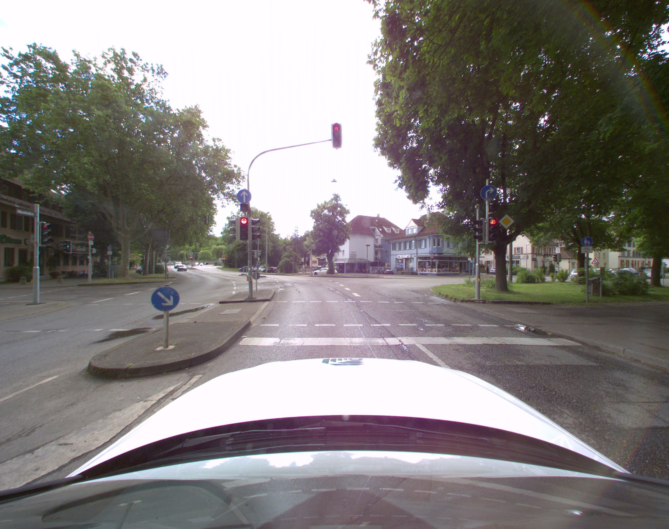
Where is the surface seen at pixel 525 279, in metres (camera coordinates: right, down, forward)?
(18.84, 1.62, 25.25)

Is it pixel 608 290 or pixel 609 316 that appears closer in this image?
pixel 609 316

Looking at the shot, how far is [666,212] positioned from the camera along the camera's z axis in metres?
13.8

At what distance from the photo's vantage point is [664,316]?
8.02 meters

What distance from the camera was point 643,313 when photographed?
8.59m

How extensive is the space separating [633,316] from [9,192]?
41.9 m

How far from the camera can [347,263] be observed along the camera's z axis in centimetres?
6189

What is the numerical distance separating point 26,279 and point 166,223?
13667 mm

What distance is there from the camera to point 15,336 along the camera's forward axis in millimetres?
5660

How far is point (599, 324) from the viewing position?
647 cm

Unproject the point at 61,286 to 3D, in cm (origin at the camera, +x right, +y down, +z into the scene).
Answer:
(-2097, 172, 1888)

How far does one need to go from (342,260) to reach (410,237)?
17.3 m

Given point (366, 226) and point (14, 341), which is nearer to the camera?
point (14, 341)

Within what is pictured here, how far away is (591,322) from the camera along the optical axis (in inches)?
267

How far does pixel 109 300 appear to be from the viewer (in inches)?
470

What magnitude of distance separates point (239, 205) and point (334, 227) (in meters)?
27.8

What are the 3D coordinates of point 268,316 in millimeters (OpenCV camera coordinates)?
(-2066, 1533, 7261)

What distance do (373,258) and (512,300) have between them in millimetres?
47946

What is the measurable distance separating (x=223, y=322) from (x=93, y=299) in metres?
11.3

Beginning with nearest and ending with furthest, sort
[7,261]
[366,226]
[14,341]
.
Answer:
[14,341] < [7,261] < [366,226]

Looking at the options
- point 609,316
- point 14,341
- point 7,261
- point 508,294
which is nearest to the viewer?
point 14,341

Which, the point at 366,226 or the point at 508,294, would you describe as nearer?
the point at 508,294

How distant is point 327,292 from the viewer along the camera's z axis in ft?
45.7
